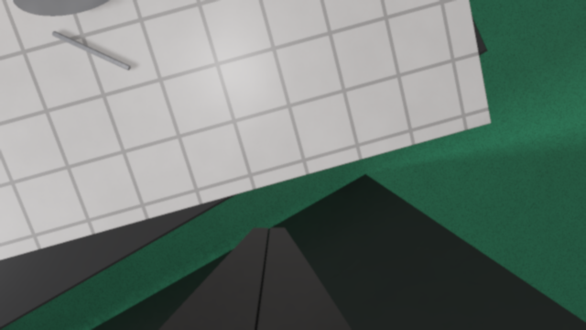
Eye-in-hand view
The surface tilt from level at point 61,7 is 90 deg.
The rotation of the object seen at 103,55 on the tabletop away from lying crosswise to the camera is 25 deg.
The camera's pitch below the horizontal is 81 deg.
